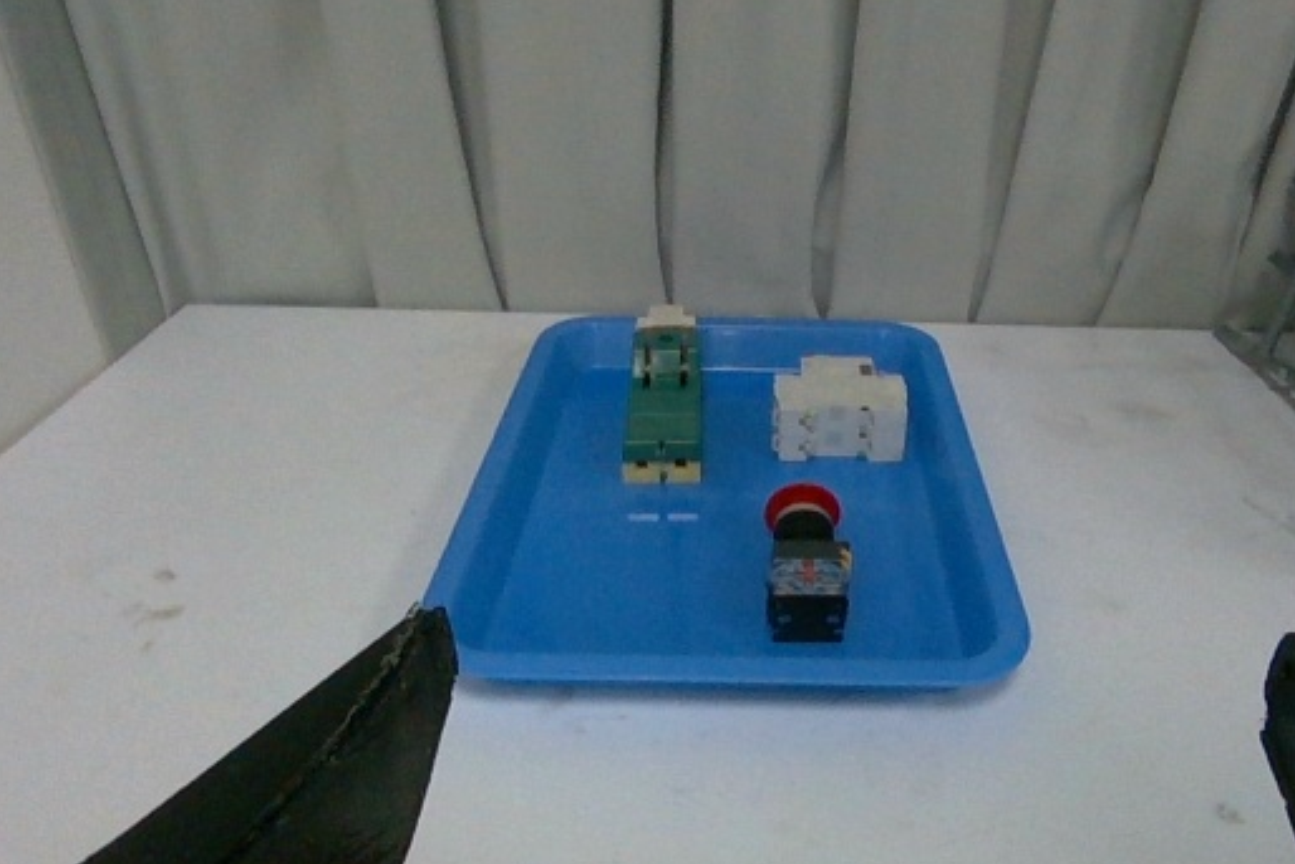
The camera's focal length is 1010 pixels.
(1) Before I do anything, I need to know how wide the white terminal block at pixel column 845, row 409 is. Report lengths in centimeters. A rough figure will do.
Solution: 7
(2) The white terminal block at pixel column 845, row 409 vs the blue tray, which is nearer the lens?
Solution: blue tray
